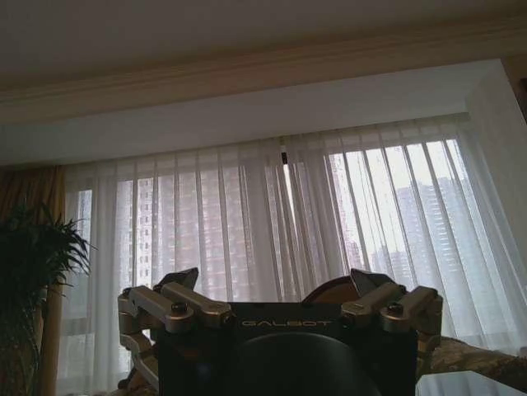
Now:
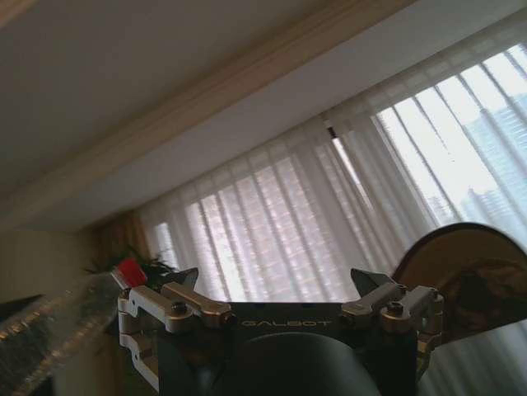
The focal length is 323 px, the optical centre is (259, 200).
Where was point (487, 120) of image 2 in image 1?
[415, 191]
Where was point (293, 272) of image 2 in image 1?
[206, 276]
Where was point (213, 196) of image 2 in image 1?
[151, 179]
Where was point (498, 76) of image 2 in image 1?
[433, 158]
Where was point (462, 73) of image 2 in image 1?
[407, 146]
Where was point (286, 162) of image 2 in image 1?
[234, 171]
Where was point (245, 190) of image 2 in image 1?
[185, 183]
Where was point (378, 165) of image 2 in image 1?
[315, 201]
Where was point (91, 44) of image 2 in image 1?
out of view
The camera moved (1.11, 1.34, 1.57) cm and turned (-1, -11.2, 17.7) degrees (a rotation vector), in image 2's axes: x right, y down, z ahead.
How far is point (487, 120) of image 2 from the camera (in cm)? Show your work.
Match in image 1: (415, 191)
Lens distortion: small
Without the rotation = (415, 191) rotated by (1, 11.2, -17.7) degrees = (489, 120)
Shift in x = 489 - 487 = 2 px, too small to triangulate
Depth by eye ≈ 233.8 cm
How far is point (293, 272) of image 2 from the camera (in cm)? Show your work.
Match in image 1: (206, 276)
Lens distortion: small
Without the rotation = (206, 276) rotated by (1, 11.2, -17.7) degrees = (293, 272)
Shift in x = 293 - 293 = 0 px, too small to triangulate
Depth by eye ≈ 256.3 cm
